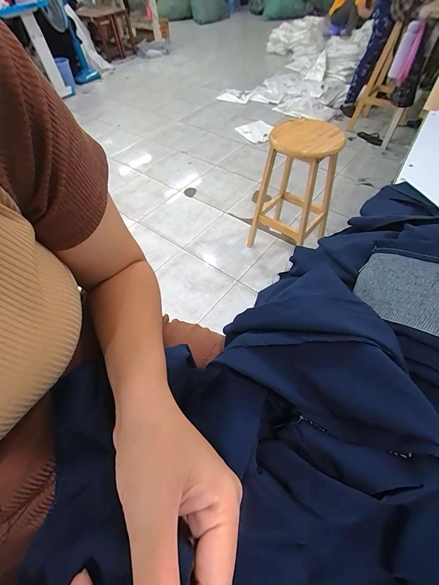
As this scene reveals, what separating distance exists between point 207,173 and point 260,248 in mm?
701

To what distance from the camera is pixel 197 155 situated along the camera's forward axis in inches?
76.39

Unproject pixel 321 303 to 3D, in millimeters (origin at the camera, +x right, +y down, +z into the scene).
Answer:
(109, 12, 289)

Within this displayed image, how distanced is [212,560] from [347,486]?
110 mm

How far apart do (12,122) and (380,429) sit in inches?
12.76

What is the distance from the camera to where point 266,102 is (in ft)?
7.398

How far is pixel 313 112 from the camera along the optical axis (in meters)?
2.355

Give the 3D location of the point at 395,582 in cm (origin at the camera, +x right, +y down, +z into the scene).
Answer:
(15.5, 25.6, 23.7)

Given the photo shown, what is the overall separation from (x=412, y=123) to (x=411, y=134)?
0.260m

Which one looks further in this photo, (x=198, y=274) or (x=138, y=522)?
(x=198, y=274)

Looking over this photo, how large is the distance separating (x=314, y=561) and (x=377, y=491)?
0.423 feet

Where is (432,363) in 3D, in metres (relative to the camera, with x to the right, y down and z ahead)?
(0.211, 0.070, 0.267)

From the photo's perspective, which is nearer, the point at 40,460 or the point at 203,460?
the point at 203,460

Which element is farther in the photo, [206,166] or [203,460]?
[206,166]

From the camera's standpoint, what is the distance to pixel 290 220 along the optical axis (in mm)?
1586

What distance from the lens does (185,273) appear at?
4.427 feet

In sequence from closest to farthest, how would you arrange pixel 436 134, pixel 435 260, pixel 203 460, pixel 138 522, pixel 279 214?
1. pixel 138 522
2. pixel 203 460
3. pixel 435 260
4. pixel 436 134
5. pixel 279 214

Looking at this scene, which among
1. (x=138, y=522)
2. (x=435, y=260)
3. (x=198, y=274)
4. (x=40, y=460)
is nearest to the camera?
(x=138, y=522)

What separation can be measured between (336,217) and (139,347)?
5.371ft

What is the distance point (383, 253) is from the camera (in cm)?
34.5

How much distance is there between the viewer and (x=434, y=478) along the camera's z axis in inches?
6.97

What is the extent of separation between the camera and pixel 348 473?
0.643 ft

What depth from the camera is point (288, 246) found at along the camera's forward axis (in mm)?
1471
